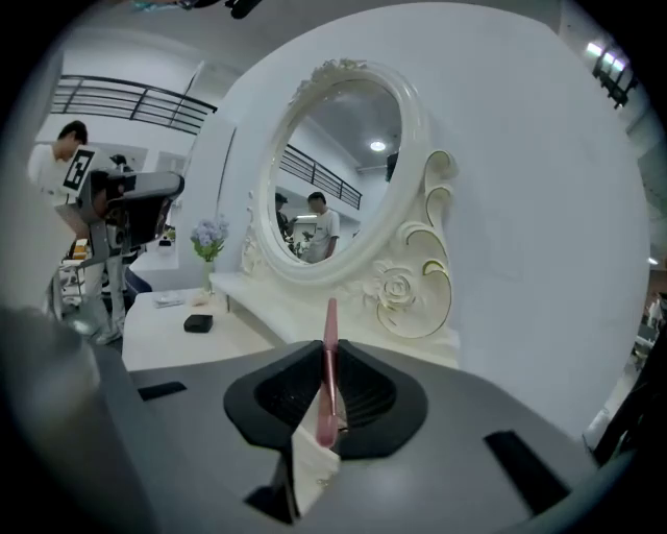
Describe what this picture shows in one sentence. A fisheye view shows a black gripper with a slim pink object between its jaws, facing a white vanity with an ornate oval mirror, while a person in a white top stands at the left.
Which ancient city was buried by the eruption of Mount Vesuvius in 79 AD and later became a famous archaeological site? Pompeii
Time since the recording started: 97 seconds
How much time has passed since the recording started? 97 seconds have passed since the recording started.
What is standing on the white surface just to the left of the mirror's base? It is a vase of pale purple flowers.
Estimate how far from the lens pixel column 224, row 344 is. Report lengths in m. Number only. 0.289
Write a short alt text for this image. Wide-angle gripper view of a white dressing table with a carved, rose-decorated mirror in a bright indoor space.
What is the depth value of pixel column 428, row 199? Report lengths in m. Number only. 0.209
